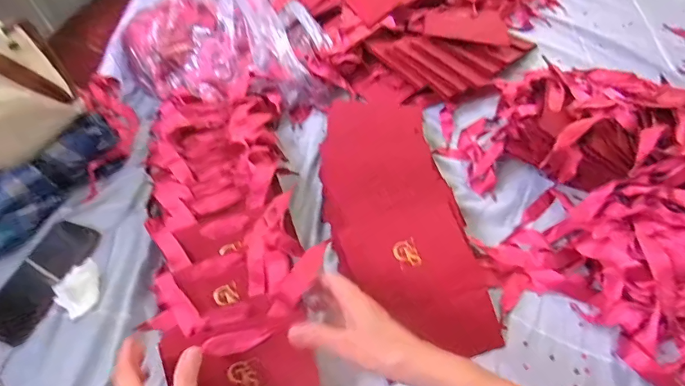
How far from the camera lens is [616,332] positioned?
48.9 cm

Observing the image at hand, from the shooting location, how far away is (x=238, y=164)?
579mm

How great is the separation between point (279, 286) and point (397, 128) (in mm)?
313

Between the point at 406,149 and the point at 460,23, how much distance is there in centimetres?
30.6

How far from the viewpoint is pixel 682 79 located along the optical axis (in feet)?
2.342

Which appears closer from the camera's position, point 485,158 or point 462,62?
point 485,158

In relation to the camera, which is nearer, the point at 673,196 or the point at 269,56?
the point at 673,196

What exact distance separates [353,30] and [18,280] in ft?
2.053

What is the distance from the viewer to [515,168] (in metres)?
0.624

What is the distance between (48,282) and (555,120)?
0.688 meters

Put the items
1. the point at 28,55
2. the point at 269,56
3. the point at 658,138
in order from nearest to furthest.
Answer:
the point at 658,138, the point at 28,55, the point at 269,56

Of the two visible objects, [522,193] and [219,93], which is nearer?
[522,193]

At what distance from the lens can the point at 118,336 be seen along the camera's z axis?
507 millimetres

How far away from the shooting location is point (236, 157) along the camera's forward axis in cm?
59.1

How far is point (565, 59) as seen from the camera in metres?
0.776

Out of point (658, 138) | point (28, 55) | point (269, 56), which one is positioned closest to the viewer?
point (658, 138)

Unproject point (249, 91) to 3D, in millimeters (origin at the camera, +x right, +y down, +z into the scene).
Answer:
(-149, -161, 696)

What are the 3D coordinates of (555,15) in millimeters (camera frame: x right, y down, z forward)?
(404, -336, 826)

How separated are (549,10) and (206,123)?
0.672 meters

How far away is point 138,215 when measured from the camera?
2.058 feet

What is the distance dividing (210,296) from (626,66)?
2.500 ft

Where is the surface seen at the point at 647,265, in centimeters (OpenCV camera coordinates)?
(33.7, 8.0, 48.3)

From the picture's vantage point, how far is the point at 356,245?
511 mm
